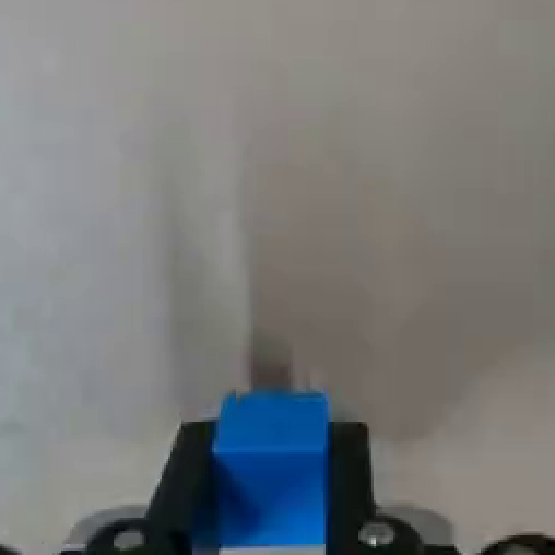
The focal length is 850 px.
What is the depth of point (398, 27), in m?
0.161
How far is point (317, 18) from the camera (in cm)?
16.1
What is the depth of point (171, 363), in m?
0.173
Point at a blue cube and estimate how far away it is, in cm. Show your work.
Pixel: (272, 459)
Endpoints: (270, 394), (270, 547)
Size in the image = 547 - 394 = 153 px
Physical size ≈ 2.5 cm
Distance from the camera = focal length × physical size / size in the image = 850 × 2.5 / 153 = 13.9 cm
